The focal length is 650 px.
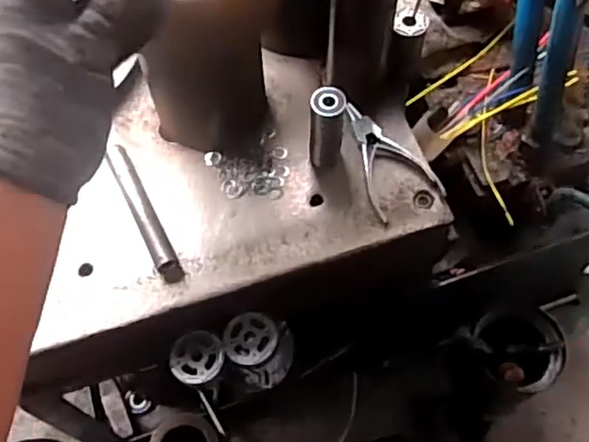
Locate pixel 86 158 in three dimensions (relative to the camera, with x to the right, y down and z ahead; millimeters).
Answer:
(-123, -37, 387)

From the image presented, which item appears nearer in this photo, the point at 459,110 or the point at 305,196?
the point at 305,196

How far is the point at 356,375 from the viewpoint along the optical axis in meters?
0.98

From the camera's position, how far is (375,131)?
651mm

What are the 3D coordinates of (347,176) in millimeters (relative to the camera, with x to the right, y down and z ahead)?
(52, -44, 636)

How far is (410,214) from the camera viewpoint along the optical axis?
0.62m

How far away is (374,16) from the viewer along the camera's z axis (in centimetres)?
57.9

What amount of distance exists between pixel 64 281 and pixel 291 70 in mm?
319

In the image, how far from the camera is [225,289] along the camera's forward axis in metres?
0.59

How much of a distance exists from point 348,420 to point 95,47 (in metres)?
0.74

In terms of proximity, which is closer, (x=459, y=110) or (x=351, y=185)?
(x=351, y=185)

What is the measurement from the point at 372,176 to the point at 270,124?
119 mm

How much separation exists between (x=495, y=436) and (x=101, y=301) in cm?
63.5

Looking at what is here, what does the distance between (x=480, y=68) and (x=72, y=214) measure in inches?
20.48

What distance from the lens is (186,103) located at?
605mm

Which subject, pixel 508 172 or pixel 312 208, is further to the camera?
pixel 508 172

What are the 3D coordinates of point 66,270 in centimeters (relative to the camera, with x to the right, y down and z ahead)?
(-20.9, 4.6, 59.9)

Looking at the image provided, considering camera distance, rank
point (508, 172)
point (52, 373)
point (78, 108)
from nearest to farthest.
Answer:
point (78, 108) < point (52, 373) < point (508, 172)

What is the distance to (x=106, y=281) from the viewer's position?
0.60m

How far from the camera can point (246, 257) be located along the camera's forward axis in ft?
1.97

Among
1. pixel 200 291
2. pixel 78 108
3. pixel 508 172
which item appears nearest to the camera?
pixel 78 108

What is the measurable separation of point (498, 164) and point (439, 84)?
14.5 centimetres

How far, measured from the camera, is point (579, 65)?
107.7 centimetres
